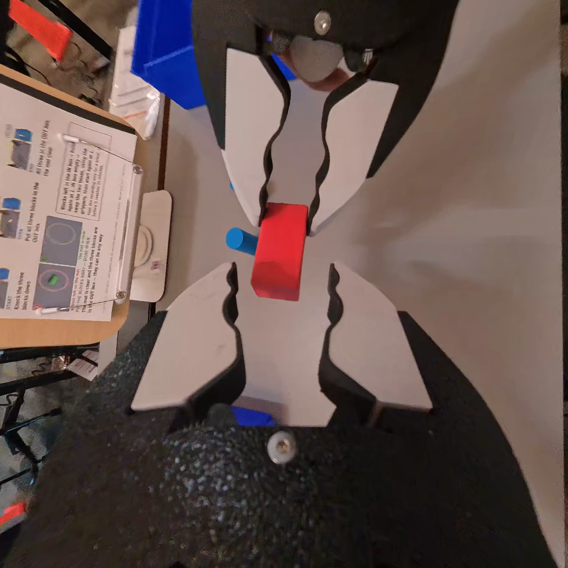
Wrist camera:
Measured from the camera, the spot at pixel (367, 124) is 11.0 centimeters away.
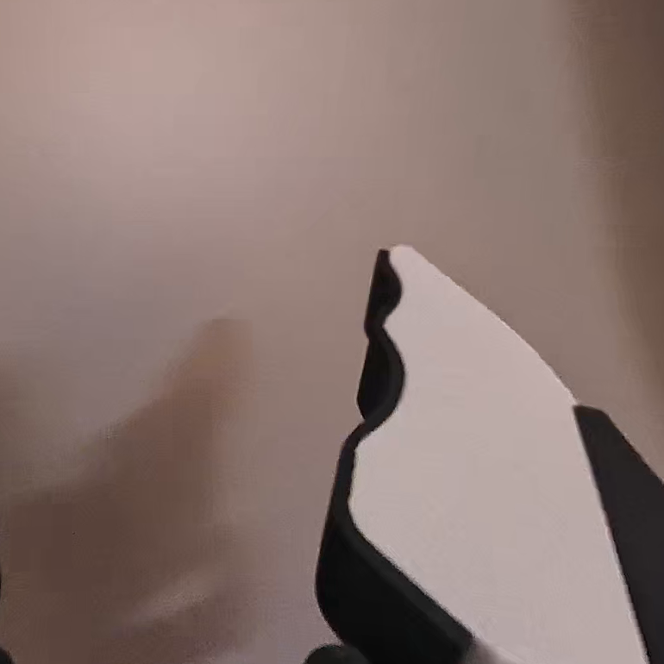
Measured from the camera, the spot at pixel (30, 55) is 19.6 centimeters away.
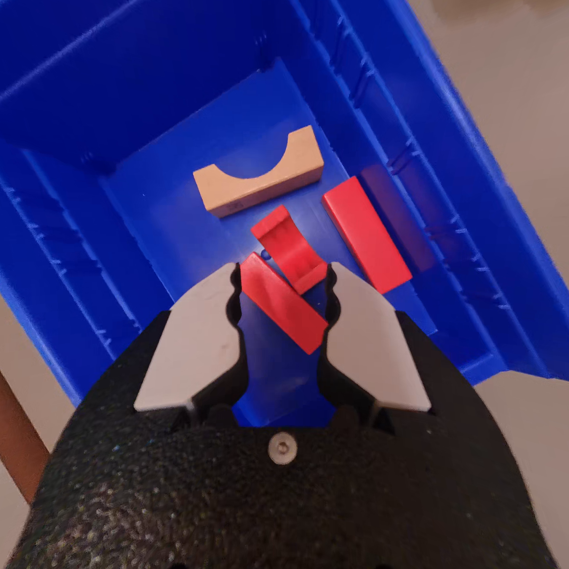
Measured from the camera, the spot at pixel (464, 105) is 9.6 centimeters away.
